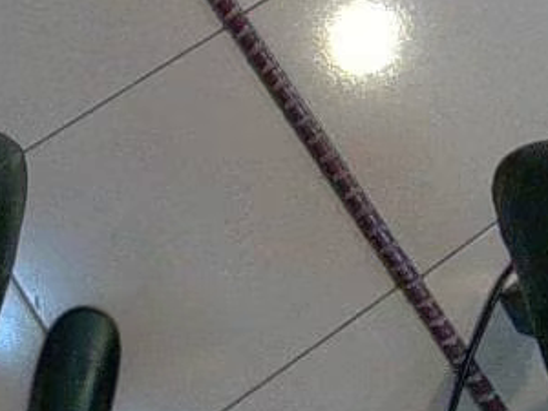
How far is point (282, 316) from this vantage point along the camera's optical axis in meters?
0.71

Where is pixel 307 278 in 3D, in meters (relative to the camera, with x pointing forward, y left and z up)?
(0.717, -0.030, -0.068)

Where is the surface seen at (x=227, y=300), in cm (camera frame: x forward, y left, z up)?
(70.3, 4.5, -8.8)

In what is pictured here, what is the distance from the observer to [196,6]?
0.70m

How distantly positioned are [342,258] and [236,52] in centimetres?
22.5

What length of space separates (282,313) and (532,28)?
384 millimetres

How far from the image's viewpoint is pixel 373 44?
2.405 feet

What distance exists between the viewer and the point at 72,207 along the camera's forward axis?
673mm

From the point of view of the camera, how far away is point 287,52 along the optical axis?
711mm

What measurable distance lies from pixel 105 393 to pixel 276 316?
172 mm

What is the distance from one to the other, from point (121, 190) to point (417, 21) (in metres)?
0.34

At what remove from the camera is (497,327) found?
76.4cm

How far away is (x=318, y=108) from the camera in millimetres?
715

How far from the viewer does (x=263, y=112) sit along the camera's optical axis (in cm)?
71.5

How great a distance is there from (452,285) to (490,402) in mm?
120

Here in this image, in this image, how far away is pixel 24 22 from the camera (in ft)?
2.20

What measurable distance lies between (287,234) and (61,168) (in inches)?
8.80

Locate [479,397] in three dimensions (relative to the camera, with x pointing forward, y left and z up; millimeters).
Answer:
(757, -195, -182)
